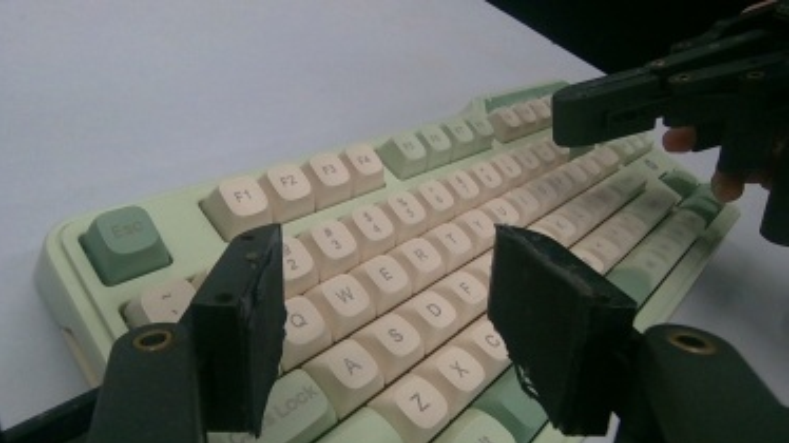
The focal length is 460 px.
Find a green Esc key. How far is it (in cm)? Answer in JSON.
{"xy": [123, 245], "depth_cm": 12.3}
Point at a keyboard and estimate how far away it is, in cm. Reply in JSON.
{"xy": [406, 425], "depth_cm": 11.9}
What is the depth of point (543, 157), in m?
0.237
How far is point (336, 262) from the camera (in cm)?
14.8
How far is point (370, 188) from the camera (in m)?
0.183
